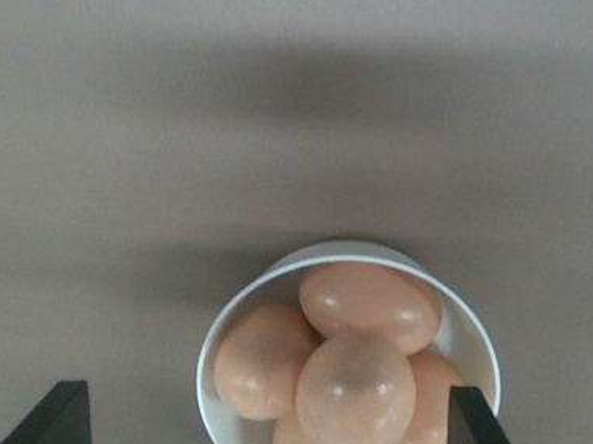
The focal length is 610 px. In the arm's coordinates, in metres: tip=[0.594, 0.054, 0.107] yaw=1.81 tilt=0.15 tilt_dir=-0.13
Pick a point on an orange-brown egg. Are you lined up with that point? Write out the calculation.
Orange-brown egg: pixel (264, 351)
Going straight down, the gripper lands at: (298, 265)
Gap right in the picture ≈ -0.012 m
Gap up in the picture ≈ -0.025 m
Picture right, in the arm's axes = (cos(yaw), sin(yaw)) = (cos(1.81), sin(1.81)) = (-0.237, 0.972)
Picture up, in the arm's axes = (-sin(yaw), cos(yaw)) = (-0.972, -0.237)
Move = gap right × picture right + gap up × picture up = -0.012 × (-0.237, 0.972) + (-0.025) × (-0.972, -0.237) = (0.027, -0.006) m
Goal = tip + move = (0.594, 0.054) + (0.027, -0.006) = (0.621, 0.048) m
Length of the move = √(0.027² + (-0.006)²) = 0.028 m
Lined up (within 0.02 m)? 0.028 ≥ 0.02, so no
